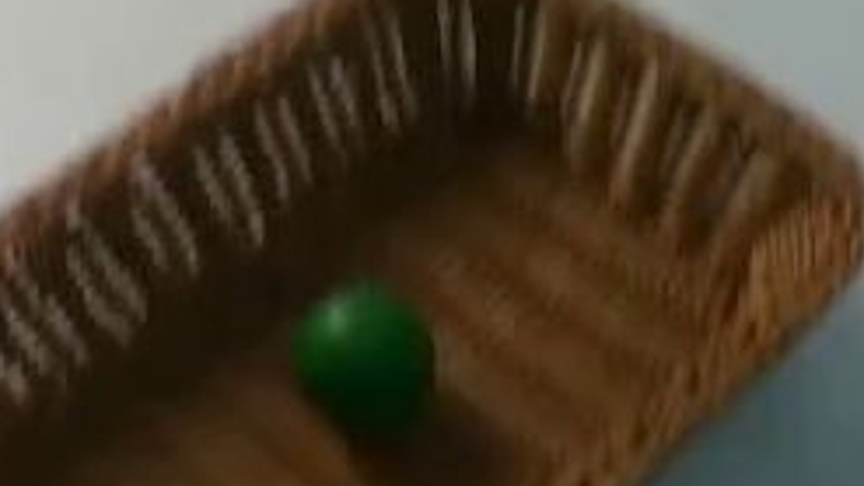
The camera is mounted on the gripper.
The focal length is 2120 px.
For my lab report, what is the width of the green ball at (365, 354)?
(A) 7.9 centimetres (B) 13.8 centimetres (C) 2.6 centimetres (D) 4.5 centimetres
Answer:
(D)
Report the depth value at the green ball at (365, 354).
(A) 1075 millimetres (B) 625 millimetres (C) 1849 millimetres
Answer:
(B)
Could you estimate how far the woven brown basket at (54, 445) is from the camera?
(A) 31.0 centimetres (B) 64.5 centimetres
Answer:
(B)
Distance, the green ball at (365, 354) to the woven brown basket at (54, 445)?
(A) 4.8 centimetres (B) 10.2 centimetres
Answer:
(B)
